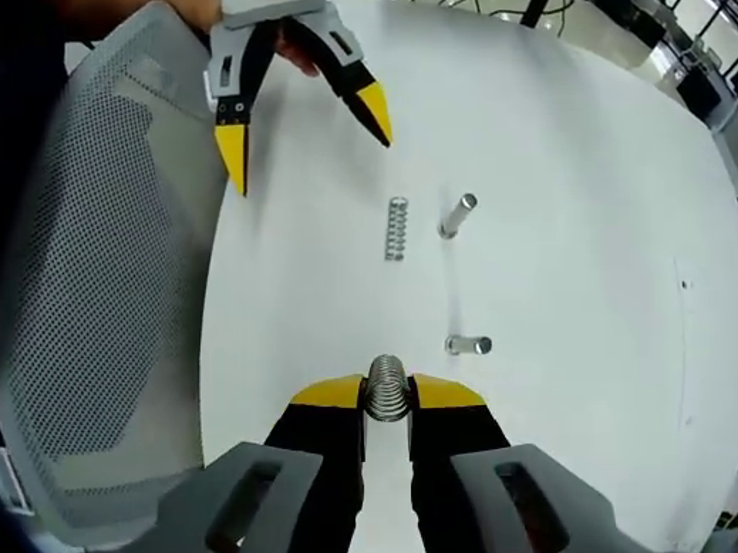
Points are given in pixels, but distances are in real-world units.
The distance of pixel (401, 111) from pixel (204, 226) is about 0.24 meters.
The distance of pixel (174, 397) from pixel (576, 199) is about 0.45 meters.
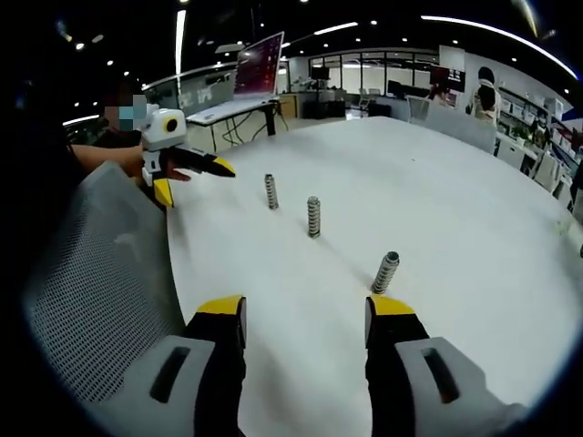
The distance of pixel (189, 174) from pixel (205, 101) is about 5.38 meters.
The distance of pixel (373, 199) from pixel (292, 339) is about 0.25 meters.
